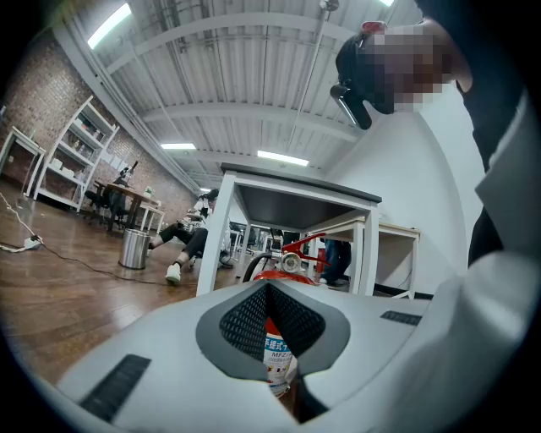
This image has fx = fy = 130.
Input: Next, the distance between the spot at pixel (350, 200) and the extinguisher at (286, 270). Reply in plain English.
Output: Estimated: 0.52 metres.
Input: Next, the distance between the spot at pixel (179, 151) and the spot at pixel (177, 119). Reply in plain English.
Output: Estimated: 1.37 metres.
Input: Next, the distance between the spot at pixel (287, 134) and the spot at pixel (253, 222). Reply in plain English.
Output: Estimated: 2.48 metres.
